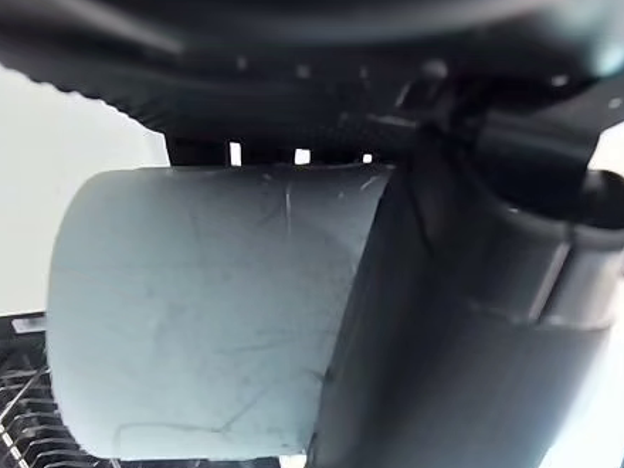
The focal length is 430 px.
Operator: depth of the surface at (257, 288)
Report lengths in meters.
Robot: 0.086
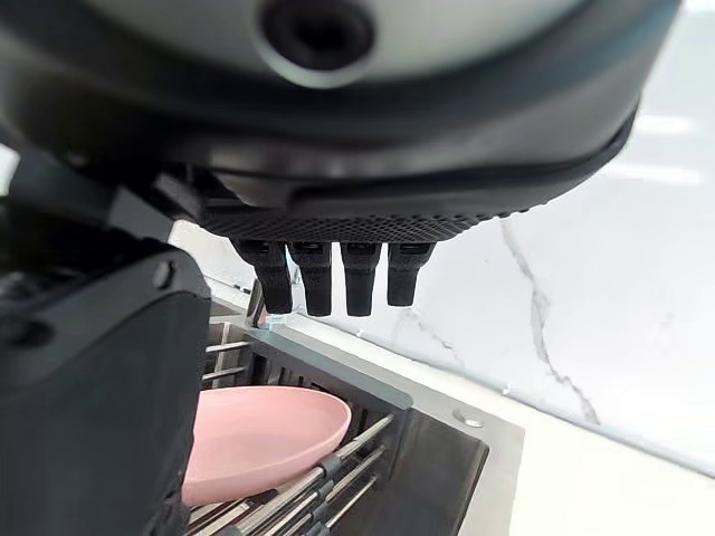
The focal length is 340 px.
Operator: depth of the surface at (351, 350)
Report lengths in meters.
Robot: 0.497
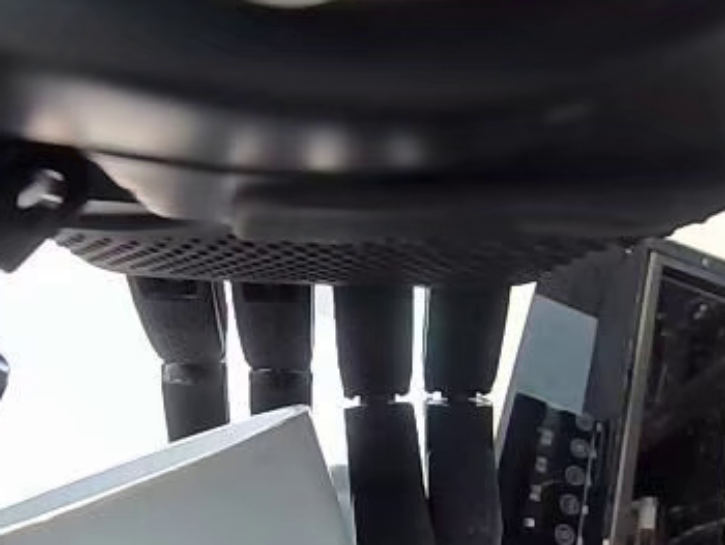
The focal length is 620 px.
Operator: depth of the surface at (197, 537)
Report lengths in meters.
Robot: 0.086
